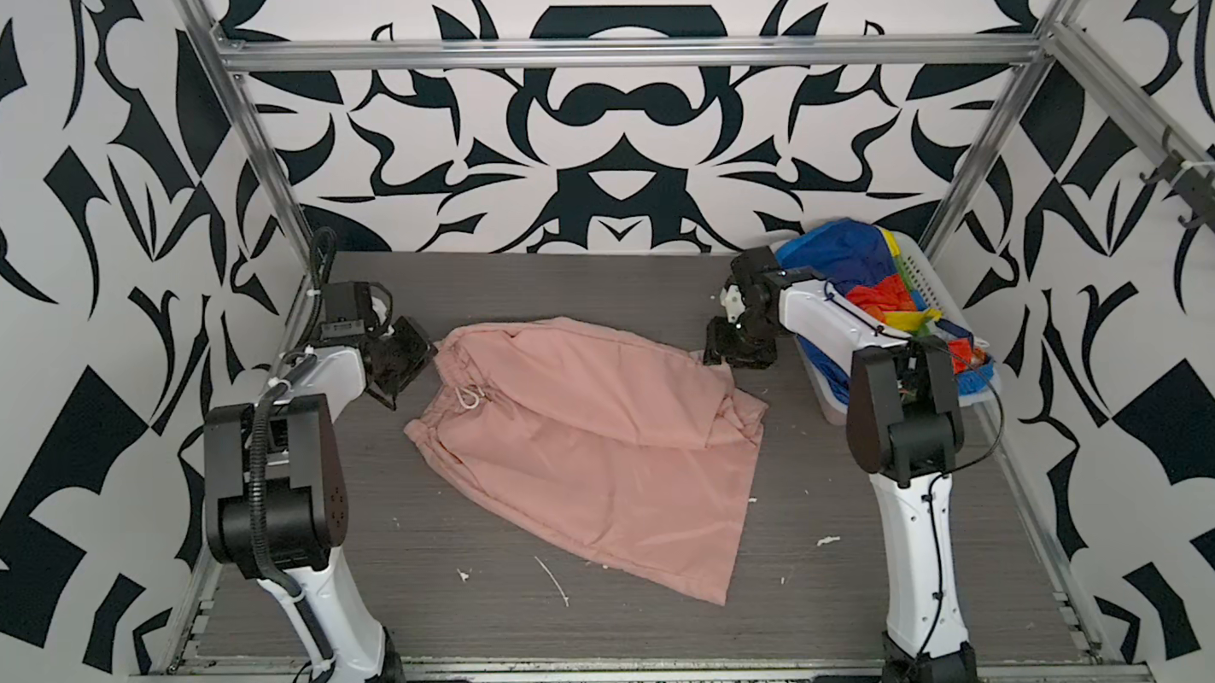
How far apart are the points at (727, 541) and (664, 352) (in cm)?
30.9
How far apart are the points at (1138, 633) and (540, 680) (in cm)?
74.2
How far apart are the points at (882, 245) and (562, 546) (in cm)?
74.8
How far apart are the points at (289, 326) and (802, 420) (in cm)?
92.4
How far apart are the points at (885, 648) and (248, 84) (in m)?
1.163
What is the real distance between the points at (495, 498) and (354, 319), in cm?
31.7
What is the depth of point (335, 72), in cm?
100.4
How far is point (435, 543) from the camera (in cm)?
89.4
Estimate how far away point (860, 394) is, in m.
0.639
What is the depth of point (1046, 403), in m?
0.962
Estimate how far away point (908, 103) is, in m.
1.051
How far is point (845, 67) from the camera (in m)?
1.005
